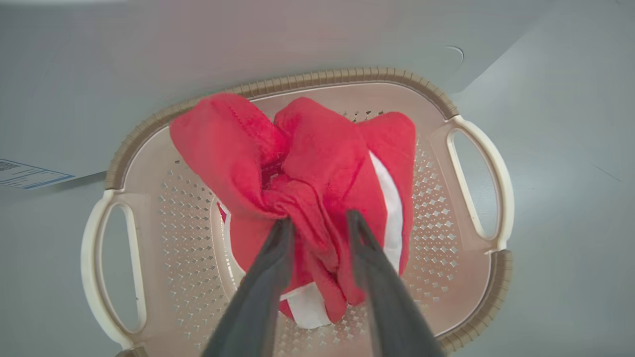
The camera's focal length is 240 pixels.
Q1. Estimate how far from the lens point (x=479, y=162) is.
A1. Approx. 36.2 cm

